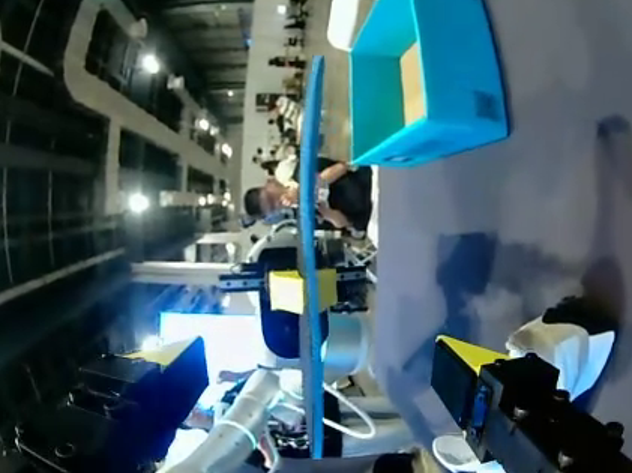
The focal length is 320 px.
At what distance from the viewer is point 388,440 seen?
1401mm

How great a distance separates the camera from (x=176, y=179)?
292.44 inches

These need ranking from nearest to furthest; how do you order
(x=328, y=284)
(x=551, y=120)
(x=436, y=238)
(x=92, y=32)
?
(x=328, y=284) → (x=551, y=120) → (x=436, y=238) → (x=92, y=32)

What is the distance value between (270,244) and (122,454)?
279 millimetres

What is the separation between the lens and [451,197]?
547mm

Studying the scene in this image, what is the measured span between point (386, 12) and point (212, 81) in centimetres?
835.2

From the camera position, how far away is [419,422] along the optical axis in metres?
0.629

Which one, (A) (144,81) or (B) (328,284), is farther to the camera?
(A) (144,81)

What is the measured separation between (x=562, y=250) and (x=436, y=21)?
344mm

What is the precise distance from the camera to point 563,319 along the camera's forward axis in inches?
9.23

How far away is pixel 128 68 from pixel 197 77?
7.318 feet

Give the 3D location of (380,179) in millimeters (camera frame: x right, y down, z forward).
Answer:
(195, -172, 931)

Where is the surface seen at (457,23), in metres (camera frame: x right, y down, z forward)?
(0.205, -0.310, 0.350)

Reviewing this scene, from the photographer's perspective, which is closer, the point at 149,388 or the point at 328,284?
the point at 149,388

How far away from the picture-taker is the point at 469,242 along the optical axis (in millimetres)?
491

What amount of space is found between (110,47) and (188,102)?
9.349 ft

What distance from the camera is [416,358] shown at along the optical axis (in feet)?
2.233

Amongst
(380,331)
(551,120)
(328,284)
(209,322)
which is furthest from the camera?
(209,322)

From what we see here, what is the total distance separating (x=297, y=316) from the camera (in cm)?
29.5

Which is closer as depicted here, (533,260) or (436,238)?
(533,260)

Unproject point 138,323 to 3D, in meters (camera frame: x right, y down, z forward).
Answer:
(-4.353, 2.167, 6.702)

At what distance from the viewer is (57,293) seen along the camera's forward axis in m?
4.450

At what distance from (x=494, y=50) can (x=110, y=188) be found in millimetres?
7251
